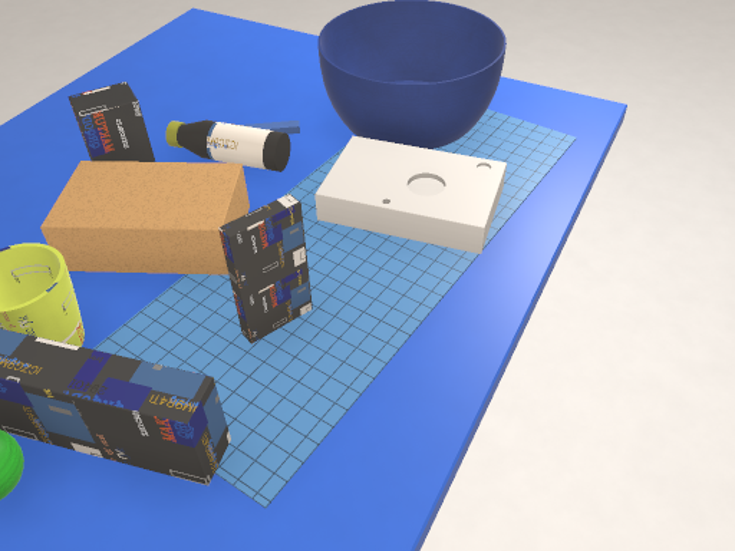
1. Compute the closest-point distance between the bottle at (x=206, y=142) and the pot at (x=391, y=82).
7cm
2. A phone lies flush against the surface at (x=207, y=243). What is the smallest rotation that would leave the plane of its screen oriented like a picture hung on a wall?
0 degrees
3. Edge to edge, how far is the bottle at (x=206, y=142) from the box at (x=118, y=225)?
6cm
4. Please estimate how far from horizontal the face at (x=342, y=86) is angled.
87 degrees
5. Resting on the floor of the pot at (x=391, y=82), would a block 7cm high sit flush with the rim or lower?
yes
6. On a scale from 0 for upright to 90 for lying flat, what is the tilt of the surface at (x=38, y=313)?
4 degrees
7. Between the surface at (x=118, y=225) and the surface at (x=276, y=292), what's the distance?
17cm
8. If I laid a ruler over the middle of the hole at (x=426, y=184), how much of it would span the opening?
4cm
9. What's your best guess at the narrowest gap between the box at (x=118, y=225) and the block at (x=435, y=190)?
8cm
